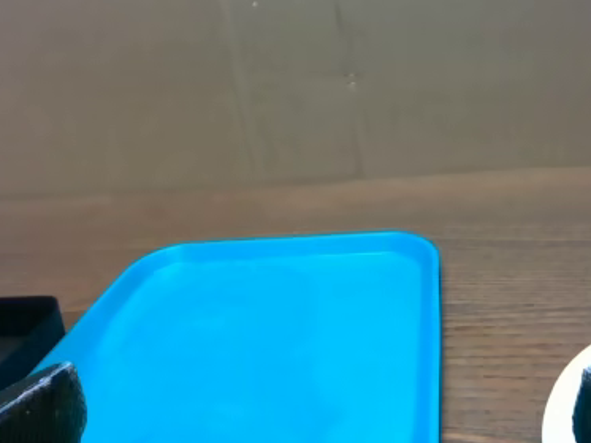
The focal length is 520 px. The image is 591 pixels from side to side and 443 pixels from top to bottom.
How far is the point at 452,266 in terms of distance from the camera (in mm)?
433

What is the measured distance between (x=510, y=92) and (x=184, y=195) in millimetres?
441

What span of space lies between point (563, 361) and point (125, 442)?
281 mm

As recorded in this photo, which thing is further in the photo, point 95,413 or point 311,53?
point 311,53

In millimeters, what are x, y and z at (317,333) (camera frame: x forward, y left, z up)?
(390, -18, -84)

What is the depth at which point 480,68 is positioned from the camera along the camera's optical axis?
54.5 centimetres

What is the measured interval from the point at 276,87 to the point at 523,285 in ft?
1.252

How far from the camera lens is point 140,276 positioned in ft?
1.699

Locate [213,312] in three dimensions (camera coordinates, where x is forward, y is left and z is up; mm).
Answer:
(445, 69, -77)

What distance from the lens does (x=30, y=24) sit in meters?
0.704

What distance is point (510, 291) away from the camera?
0.386 m

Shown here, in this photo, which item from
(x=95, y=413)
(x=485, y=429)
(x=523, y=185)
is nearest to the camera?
(x=485, y=429)

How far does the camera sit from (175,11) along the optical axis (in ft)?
2.065

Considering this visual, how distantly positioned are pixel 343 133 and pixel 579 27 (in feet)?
0.921

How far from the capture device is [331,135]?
63.8cm

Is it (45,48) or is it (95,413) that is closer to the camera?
(95,413)

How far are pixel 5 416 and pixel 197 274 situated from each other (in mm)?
439

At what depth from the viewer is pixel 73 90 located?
0.733 m

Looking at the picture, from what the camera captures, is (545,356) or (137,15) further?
(137,15)

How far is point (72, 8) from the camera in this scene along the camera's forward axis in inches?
26.50

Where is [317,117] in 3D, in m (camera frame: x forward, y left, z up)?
(0.634, -0.029, 0.129)

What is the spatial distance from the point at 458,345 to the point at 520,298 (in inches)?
2.74

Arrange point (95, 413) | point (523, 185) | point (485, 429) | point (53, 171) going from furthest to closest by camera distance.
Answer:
1. point (53, 171)
2. point (523, 185)
3. point (95, 413)
4. point (485, 429)
